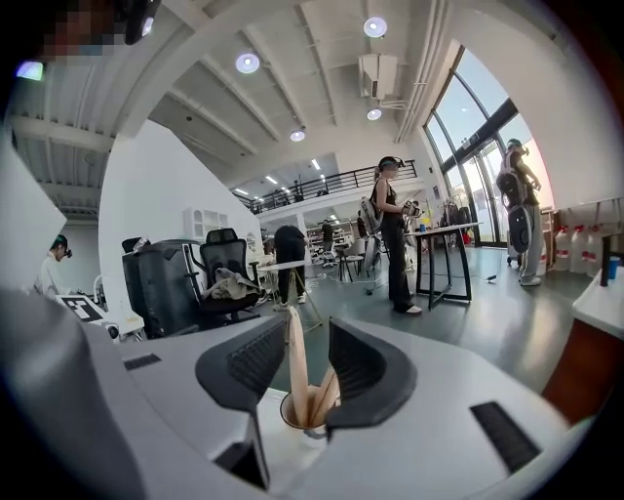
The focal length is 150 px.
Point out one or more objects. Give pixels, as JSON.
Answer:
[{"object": "cup", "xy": [303, 421]}, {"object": "taller toothbrush", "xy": [294, 356]}]

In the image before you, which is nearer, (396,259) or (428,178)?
(396,259)

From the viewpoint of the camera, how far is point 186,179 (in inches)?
93.23

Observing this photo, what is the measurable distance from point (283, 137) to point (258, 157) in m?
1.59

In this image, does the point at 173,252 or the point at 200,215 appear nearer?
the point at 173,252

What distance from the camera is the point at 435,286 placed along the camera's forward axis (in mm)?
1540

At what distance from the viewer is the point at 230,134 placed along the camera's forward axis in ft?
16.20

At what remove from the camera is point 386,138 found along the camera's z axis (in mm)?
5088

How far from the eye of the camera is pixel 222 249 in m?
1.52

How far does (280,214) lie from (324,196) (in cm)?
212.8

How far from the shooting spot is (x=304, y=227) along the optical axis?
6339 mm

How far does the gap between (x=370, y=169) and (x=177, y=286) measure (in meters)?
6.66

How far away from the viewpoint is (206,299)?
1190 mm

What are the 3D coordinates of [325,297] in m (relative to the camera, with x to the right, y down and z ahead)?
(0.230, 0.789, 2.155)

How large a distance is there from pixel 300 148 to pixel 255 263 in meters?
6.66

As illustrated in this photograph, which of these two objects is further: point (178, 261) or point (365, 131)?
point (365, 131)

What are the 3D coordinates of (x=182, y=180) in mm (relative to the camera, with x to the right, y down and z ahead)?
(-2554, -1307, 2277)

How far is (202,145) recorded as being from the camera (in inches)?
192.47
